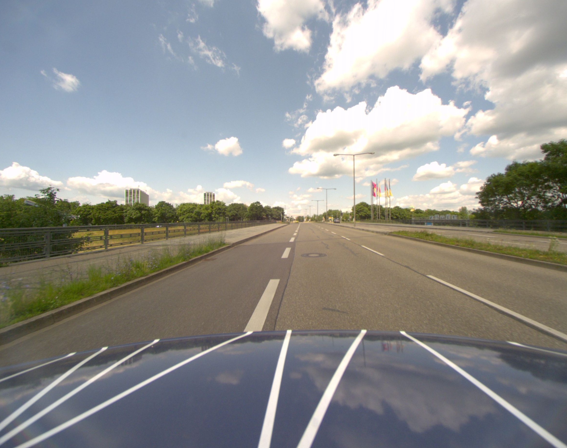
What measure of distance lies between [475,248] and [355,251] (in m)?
4.60

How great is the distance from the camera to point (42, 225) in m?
9.71

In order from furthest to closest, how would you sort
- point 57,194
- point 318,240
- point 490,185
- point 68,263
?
point 490,185 → point 318,240 → point 57,194 → point 68,263

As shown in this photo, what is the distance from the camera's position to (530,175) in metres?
20.8

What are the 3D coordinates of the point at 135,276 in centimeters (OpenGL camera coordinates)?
(-394, -138, -602)

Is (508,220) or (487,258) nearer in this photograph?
(487,258)

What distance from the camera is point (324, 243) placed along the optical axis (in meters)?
13.6

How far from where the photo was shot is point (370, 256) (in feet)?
28.4

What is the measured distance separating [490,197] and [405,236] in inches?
807

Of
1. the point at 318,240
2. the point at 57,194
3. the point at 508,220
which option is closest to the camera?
the point at 57,194

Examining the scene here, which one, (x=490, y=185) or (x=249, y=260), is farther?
(x=490, y=185)

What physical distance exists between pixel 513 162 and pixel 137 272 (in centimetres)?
3653

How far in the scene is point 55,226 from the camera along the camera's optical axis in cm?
1032

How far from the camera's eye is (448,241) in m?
10.9

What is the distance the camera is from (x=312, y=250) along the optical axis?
10.9 m

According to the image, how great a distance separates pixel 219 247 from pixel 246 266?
4.30 m

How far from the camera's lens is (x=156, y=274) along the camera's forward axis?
6453 mm

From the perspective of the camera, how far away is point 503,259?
276 inches

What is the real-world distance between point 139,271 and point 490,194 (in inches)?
1328

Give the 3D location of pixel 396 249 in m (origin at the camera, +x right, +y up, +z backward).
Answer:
(5.23, -1.19, -10.09)

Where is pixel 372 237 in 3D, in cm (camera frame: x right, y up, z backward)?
(642, -100, -1577)

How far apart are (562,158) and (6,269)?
35151mm

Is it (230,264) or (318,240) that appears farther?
(318,240)
